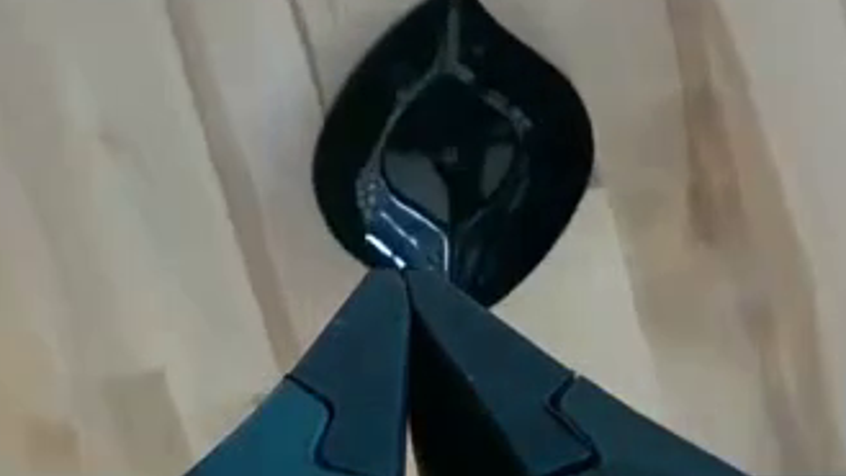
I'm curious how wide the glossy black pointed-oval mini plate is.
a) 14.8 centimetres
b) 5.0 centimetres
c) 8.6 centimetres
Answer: c) 8.6 centimetres
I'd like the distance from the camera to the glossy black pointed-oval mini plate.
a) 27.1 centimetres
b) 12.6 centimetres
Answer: a) 27.1 centimetres
